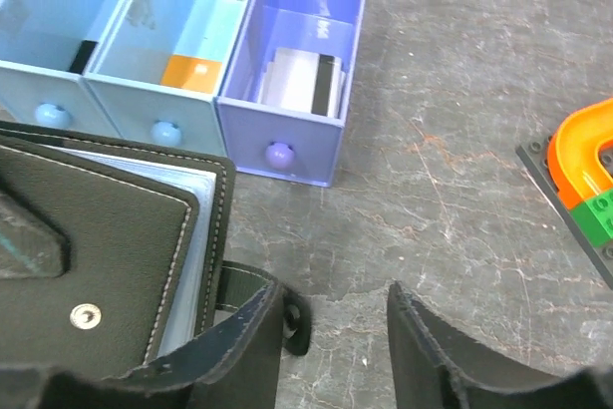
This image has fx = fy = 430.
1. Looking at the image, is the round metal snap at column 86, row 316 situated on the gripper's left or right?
left
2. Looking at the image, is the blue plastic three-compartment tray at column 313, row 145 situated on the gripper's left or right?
left
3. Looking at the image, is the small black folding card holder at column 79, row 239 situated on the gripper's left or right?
left
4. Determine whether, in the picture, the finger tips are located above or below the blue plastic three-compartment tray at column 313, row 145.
below
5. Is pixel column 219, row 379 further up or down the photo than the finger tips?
down
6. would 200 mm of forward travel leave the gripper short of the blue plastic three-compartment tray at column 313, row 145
no
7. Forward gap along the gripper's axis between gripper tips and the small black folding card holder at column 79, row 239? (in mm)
approximately 6 mm
